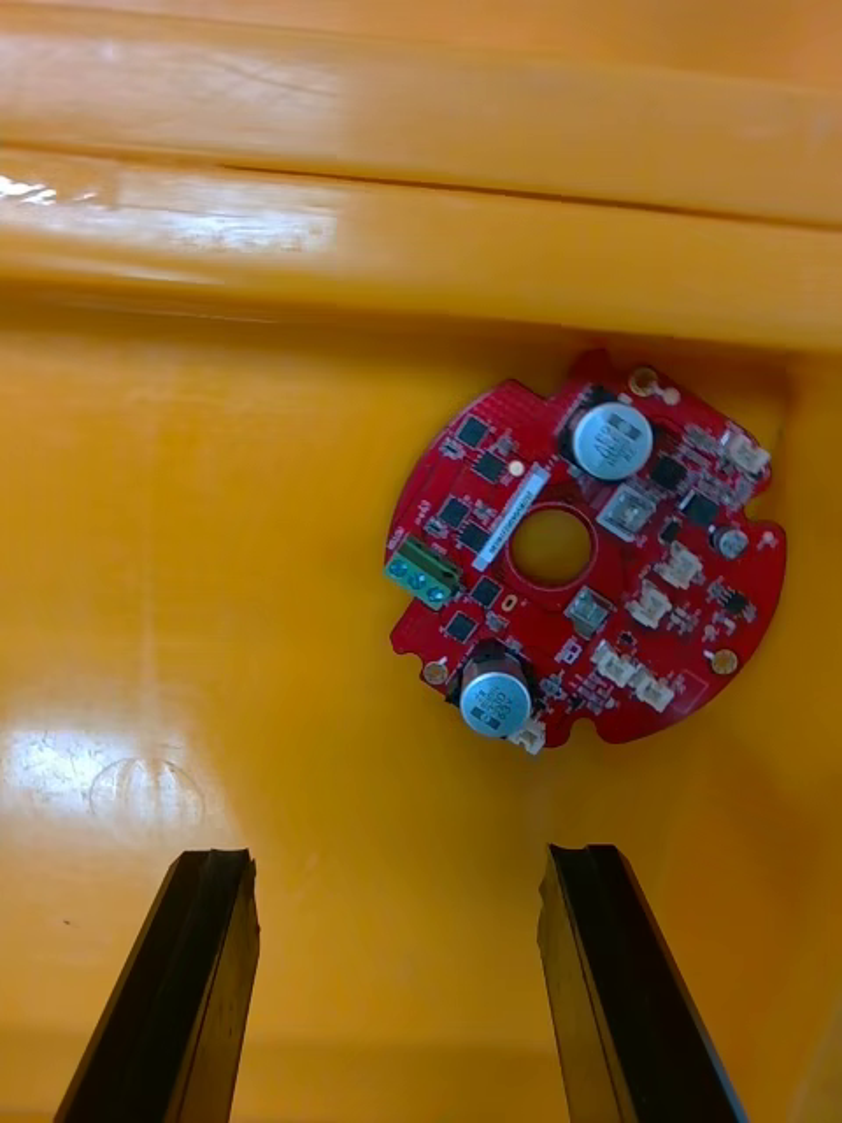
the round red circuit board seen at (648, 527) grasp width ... 9.1 centimetres
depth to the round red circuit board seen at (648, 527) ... 15.8 centimetres
